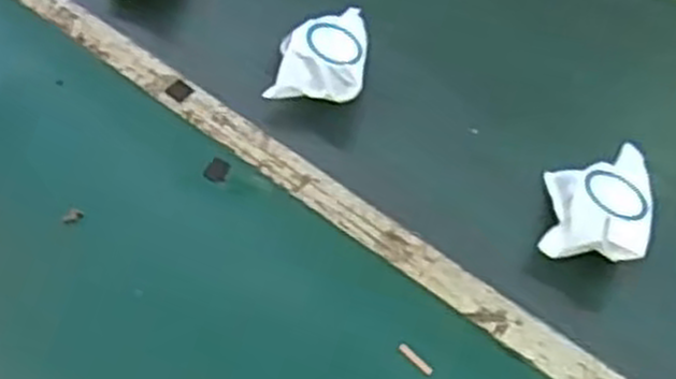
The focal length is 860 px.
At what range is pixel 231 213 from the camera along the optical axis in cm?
71.8

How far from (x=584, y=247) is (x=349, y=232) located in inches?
7.20

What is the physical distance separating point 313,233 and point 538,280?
0.186 metres

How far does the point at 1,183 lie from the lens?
70.2cm

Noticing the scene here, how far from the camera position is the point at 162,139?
749 millimetres

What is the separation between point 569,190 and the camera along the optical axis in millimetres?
748

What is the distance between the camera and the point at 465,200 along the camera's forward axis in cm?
78.8

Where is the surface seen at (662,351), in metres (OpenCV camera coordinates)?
(0.259, 0.133, 0.738)

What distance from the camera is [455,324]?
0.692 metres

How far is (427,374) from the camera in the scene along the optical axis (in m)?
0.670

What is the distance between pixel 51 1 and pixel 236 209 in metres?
0.314

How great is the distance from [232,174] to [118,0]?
25.1cm

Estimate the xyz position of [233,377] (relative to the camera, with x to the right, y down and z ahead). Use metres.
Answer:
(-0.082, 0.149, 0.668)

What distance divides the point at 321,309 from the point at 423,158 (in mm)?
195

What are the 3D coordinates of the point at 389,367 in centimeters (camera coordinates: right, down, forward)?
(3.9, 13.8, 67.1)

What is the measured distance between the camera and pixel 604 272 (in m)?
0.725

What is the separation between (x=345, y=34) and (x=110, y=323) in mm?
345

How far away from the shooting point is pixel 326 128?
0.824 m
